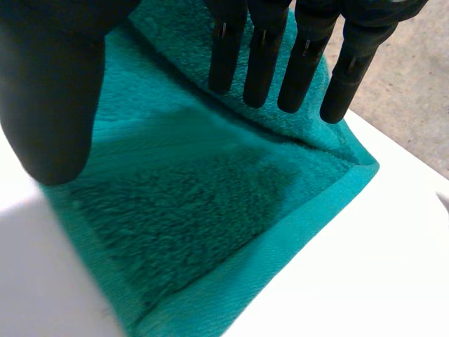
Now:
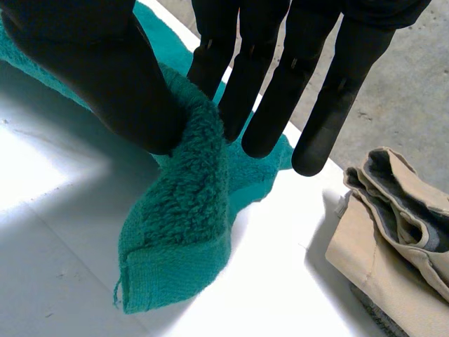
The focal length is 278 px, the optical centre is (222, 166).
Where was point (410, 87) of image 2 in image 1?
out of view
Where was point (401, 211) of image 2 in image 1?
out of view
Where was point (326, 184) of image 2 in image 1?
[432, 184]
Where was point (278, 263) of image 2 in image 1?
[441, 260]
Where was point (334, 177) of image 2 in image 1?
[433, 176]
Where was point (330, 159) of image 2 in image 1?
[418, 159]
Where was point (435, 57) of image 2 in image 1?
out of view
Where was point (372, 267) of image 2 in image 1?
out of view
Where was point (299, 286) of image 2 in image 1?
out of view
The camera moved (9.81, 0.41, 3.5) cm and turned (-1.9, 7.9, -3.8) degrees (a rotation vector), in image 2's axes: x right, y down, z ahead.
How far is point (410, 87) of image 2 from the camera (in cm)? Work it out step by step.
In image 1: out of view, so can't triangulate
Estimated depth ≈ 51.6 cm
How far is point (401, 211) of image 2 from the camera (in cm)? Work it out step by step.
In image 1: out of view, so can't triangulate
Estimated depth ≈ 21.5 cm
